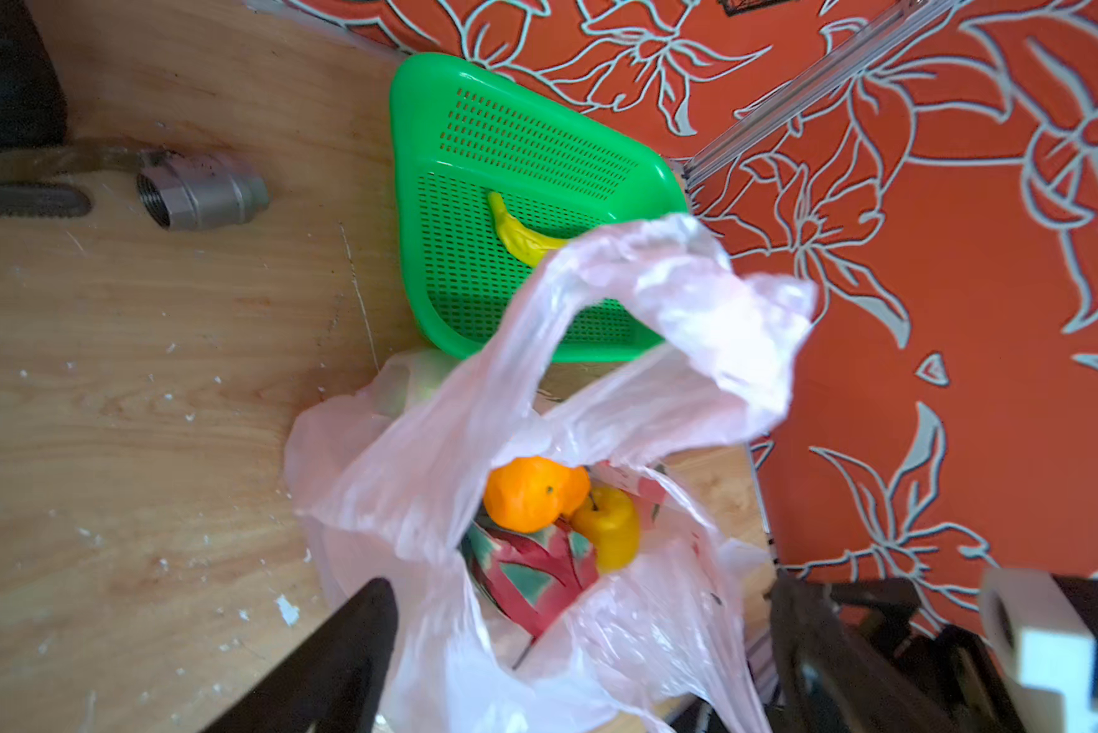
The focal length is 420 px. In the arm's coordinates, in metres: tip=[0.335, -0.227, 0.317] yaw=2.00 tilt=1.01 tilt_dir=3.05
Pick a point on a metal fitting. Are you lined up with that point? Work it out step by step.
Metal fitting: at (199, 193)
Spot straight below the gripper: (329, 549)
Gap right in the image ≈ -0.125 m
Gap up in the image ≈ 0.210 m
Image right, in the arm's axes = (cos(yaw), sin(yaw)) = (cos(2.00), sin(2.00)) = (-0.416, 0.909)
Image up, in the arm's axes = (-sin(yaw), cos(yaw)) = (-0.909, -0.416)
Move = gap right × image right + gap up × image up = -0.125 × (-0.416, 0.909) + 0.210 × (-0.909, -0.416) = (-0.139, -0.201) m
New position = tip + move = (0.335, -0.227) + (-0.139, -0.201) = (0.196, -0.428) m
Length of the move = √((-0.139)² + (-0.201)²) = 0.244 m
Lined up (within 0.02 m)? 0.244 ≥ 0.02, so no
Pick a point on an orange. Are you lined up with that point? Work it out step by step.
Orange: at (535, 489)
Spot straight below the gripper: (329, 549)
Gap right in the image ≈ 0.106 m
Gap up in the image ≈ 0.039 m
Image right, in the arm's axes = (cos(yaw), sin(yaw)) = (cos(2.00), sin(2.00)) = (-0.416, 0.909)
Image up, in the arm's axes = (-sin(yaw), cos(yaw)) = (-0.909, -0.416)
Move = gap right × image right + gap up × image up = 0.106 × (-0.416, 0.909) + 0.039 × (-0.909, -0.416) = (-0.080, 0.080) m
New position = tip + move = (0.335, -0.227) + (-0.080, 0.080) = (0.255, -0.147) m
Length of the move = √((-0.080)² + 0.080²) = 0.113 m
Lined up (within 0.02 m)? 0.113 ≥ 0.02, so no
